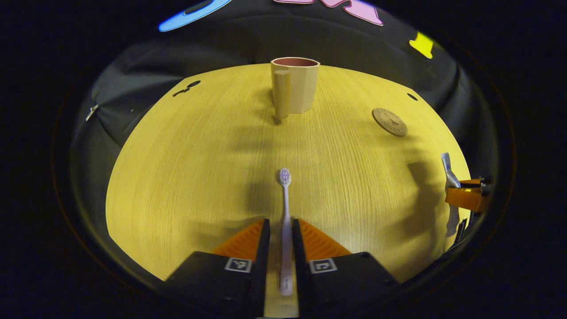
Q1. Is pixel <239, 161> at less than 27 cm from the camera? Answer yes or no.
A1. yes

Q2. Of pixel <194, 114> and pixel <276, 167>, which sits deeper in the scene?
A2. pixel <194, 114>

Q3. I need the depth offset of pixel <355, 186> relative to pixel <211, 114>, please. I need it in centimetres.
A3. -7.8

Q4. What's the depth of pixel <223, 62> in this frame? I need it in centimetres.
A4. 37.3

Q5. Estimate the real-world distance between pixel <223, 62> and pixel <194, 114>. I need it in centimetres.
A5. 34.4

